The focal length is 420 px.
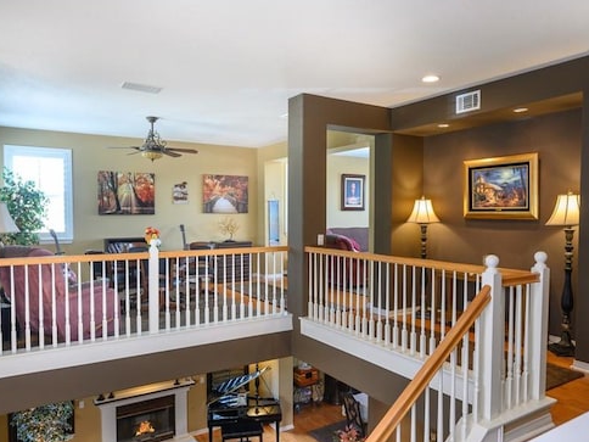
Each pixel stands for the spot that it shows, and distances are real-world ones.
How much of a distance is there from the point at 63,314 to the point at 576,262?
494 centimetres

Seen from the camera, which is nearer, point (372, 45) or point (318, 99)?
point (372, 45)

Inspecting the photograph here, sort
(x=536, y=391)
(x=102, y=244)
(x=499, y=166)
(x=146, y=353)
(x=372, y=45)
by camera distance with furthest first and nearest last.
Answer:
(x=102, y=244) > (x=499, y=166) > (x=146, y=353) > (x=372, y=45) > (x=536, y=391)

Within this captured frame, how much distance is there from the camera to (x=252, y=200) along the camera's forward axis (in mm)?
8821

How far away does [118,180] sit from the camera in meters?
7.44

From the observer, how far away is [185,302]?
4.84 m

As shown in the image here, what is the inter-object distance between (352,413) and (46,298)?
6.66m

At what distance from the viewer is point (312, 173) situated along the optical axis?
4723mm

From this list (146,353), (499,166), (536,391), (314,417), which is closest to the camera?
(536,391)

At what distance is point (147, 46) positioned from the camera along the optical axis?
340 centimetres

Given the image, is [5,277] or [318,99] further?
[318,99]

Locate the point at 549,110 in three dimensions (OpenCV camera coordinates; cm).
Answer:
(255, -111, 424)

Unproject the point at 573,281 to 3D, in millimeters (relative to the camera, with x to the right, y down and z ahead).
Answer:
(2795, 610, 4206)

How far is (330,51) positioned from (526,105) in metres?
2.00

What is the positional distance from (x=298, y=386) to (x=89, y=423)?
14.8 ft

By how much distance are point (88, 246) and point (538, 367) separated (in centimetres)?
682

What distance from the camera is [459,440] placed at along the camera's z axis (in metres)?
2.39

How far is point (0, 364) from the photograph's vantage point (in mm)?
3452

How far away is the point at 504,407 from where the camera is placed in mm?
2500

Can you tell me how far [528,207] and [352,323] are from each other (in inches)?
91.7

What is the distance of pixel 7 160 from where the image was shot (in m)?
6.58

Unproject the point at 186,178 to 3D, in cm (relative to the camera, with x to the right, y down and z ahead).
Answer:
(-205, -81, 811)
